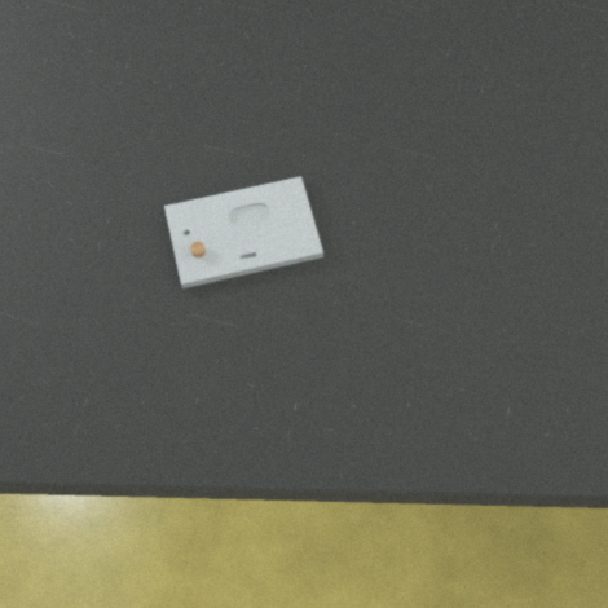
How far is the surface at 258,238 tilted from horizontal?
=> roughly 0°
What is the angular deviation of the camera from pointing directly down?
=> roughly 26°
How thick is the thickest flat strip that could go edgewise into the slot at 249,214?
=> roughly 1.8 cm
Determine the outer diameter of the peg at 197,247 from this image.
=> roughly 1.2 cm
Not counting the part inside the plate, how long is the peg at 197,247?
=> roughly 0.7 cm
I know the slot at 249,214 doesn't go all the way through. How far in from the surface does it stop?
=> roughly 0.3 cm
